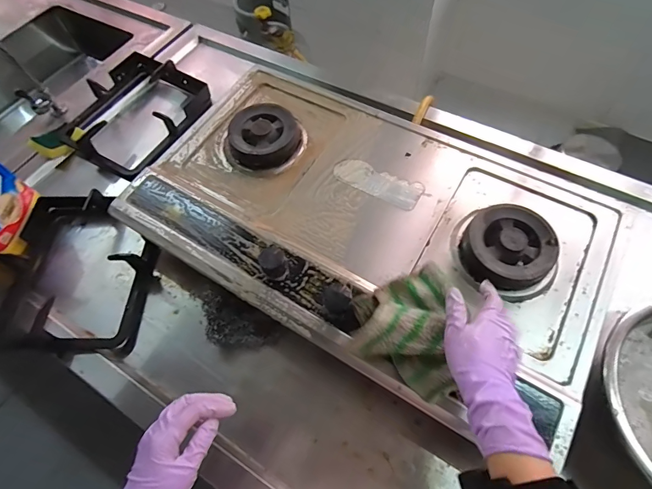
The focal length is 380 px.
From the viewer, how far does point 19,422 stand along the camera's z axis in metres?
1.410

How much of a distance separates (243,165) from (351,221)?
22.5cm

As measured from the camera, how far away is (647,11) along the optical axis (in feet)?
4.711

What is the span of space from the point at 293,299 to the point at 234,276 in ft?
0.323

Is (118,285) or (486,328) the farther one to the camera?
(118,285)

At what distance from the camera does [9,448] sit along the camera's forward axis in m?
1.389

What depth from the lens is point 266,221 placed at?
24.71 inches

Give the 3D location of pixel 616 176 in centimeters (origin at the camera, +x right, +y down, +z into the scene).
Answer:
(107.1, -25.4, 140.0)

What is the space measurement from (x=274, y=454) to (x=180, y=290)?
0.369 m

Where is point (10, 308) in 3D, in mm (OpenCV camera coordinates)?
(-555, 112, 671)

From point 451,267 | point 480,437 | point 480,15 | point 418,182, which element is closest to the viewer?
point 480,437

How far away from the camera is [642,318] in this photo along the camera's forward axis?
52.9cm

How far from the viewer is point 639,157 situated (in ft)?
5.742

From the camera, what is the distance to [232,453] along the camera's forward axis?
565mm

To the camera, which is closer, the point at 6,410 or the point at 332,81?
the point at 6,410

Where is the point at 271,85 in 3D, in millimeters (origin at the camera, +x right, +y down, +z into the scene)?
(-111, -322, 762)

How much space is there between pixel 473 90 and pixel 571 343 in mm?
1740

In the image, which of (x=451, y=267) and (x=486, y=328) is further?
(x=451, y=267)

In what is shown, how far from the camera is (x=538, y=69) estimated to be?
176.1cm

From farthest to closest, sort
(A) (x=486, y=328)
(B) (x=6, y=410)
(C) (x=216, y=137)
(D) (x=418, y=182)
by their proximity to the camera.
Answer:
(B) (x=6, y=410) → (C) (x=216, y=137) → (D) (x=418, y=182) → (A) (x=486, y=328)

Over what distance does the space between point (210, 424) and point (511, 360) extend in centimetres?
33.0

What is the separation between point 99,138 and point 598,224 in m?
1.022

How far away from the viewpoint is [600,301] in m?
0.534
